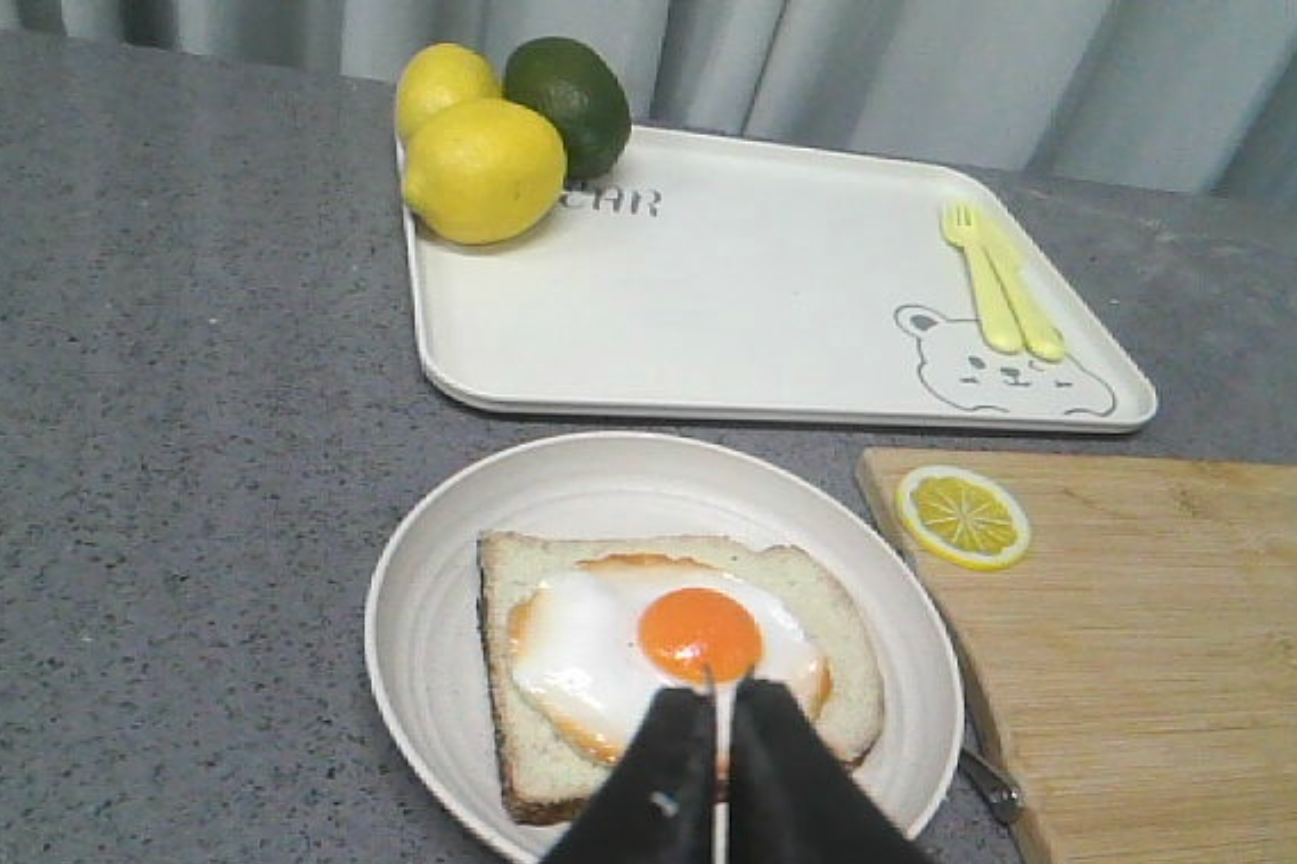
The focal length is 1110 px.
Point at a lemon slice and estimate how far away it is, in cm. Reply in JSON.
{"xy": [958, 514], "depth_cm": 45.9}
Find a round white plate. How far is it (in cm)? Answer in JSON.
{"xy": [577, 484], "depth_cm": 42.2}
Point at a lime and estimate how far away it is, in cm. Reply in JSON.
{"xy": [559, 78], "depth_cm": 55.8}
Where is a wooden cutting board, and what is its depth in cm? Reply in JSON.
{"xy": [1206, 682], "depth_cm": 42.5}
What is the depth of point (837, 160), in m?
0.697
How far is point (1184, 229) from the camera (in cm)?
77.9
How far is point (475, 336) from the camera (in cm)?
48.9
